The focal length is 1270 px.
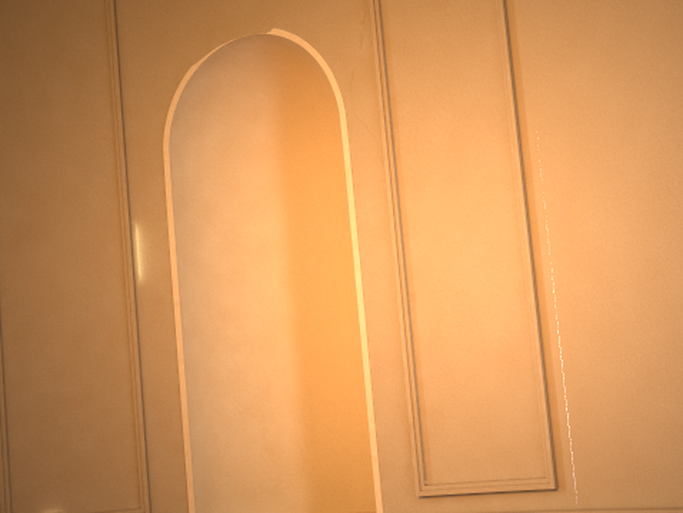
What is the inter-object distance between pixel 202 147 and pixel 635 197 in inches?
96.0

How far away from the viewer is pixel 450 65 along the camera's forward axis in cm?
535

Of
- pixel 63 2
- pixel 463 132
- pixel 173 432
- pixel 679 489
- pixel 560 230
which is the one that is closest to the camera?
pixel 679 489

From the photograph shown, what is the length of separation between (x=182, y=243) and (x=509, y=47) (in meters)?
1.88

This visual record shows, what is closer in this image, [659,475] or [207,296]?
[659,475]

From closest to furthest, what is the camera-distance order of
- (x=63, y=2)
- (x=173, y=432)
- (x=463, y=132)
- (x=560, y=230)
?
(x=560, y=230) < (x=463, y=132) < (x=173, y=432) < (x=63, y=2)

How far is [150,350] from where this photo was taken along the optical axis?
19.6 ft

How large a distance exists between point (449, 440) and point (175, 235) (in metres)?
1.68

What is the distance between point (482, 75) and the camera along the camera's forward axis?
523cm

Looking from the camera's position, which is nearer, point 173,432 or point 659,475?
point 659,475

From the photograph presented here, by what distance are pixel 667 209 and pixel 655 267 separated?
0.22m

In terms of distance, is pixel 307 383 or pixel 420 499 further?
pixel 307 383

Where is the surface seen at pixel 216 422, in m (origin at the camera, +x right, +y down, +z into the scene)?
(-0.59, 0.79, 6.05)

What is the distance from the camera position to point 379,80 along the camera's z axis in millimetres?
5562

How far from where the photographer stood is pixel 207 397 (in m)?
6.04

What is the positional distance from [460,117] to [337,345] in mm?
1399

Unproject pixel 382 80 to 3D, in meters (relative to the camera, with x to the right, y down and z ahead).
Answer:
(0.18, -0.77, 5.56)

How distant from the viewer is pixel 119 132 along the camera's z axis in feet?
20.1

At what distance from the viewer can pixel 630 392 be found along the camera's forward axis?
4.59m

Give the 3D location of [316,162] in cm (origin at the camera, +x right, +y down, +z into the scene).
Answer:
(-12, -46, 626)

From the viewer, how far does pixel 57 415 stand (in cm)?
602

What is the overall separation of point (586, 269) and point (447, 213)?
29.9 inches

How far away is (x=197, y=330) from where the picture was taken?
6054 millimetres
